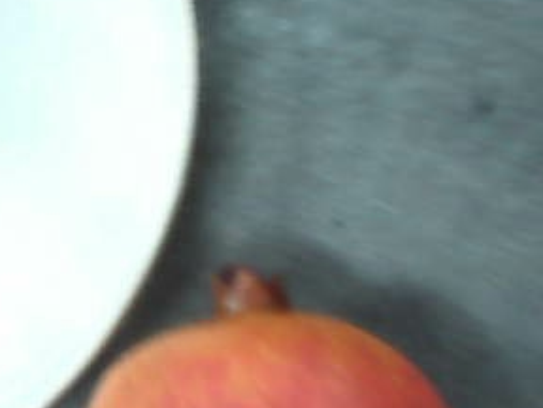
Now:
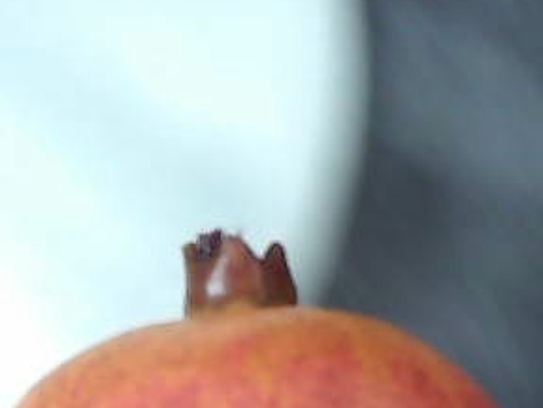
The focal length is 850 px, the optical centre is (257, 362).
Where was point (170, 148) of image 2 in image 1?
[52, 139]
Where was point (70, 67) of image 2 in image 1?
out of view
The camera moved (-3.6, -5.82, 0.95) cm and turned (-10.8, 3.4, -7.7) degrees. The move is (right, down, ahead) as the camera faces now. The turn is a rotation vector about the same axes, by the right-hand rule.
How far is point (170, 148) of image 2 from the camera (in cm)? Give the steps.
Match in image 1: (52, 139)
Lens distortion: small
Without the rotation = (52, 139) rotated by (10.8, -3.4, 7.7) degrees = (26, -81)
Disparity in y = -81 - 148 = -229 px
Pixels from centre = -81 - 362 = -443 px
Depth = (focal length * move down - pixels from centre * move ahead) / disparity = (850 * (-5.82) - (-443) * 0.95) / (-229) = (-4947 - (-420.85)) / (-229) = -4526.15 / (-229) = 19.8 cm
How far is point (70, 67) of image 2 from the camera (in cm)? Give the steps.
Match in image 1: out of view, so can't triangulate
Depth ≈ 20.3 cm
